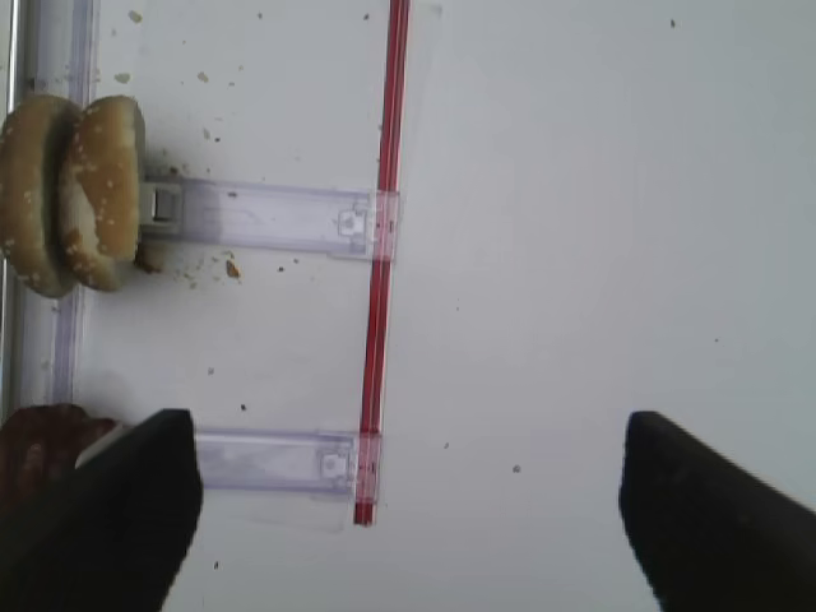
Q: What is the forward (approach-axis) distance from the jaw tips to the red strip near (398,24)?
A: Close to 27 centimeters.
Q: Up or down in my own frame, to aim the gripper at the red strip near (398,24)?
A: Move the gripper up.
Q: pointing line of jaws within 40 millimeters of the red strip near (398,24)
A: No.
